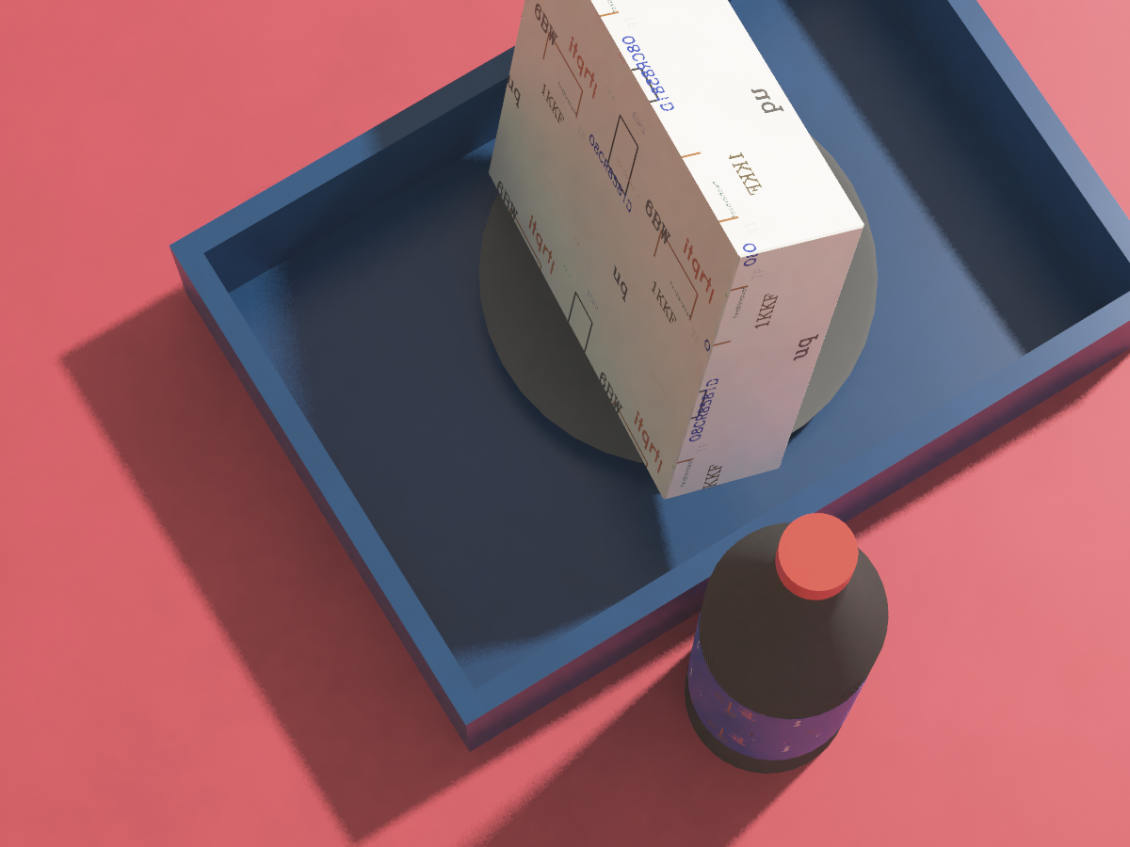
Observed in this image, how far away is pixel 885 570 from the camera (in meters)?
1.544

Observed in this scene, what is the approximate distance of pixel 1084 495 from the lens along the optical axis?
5.098 feet

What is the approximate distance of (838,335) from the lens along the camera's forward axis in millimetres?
1554

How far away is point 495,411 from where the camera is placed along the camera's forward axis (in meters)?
1.560

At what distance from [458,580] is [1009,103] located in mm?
340

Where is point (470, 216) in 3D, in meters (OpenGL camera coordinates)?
(-0.045, 0.099, -1.584)

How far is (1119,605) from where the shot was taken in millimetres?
1541

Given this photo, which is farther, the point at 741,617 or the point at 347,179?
the point at 347,179

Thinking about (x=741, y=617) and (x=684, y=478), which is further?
(x=684, y=478)

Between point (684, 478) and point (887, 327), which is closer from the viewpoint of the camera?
point (684, 478)

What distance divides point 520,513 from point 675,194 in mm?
235

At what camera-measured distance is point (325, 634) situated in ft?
5.036

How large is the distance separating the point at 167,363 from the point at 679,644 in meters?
0.277

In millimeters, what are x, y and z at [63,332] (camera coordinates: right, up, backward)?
(-239, 43, -1571)

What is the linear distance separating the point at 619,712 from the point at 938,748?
14.8cm

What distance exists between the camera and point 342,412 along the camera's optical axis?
5.115ft

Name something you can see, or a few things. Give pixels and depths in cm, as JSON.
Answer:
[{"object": "bottle", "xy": [784, 644], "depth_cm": 130.8}]

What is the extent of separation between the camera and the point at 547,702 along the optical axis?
1522 mm
